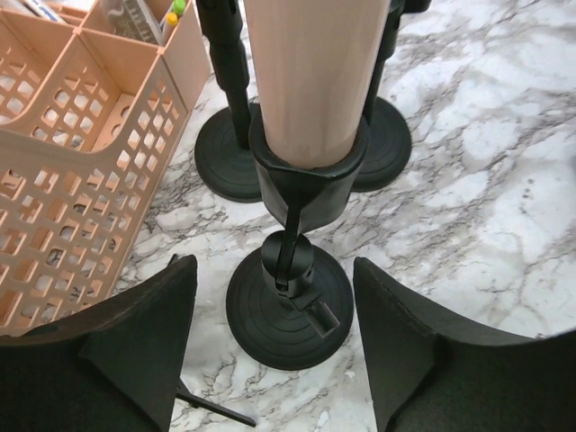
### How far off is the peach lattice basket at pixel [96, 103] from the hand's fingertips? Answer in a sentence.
Measured at the fingertips, my distance to the peach lattice basket is 324 mm.

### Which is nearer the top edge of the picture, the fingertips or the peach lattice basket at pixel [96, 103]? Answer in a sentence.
The peach lattice basket at pixel [96, 103] is nearer the top of the picture than the fingertips.

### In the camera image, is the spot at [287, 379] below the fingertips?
Yes.

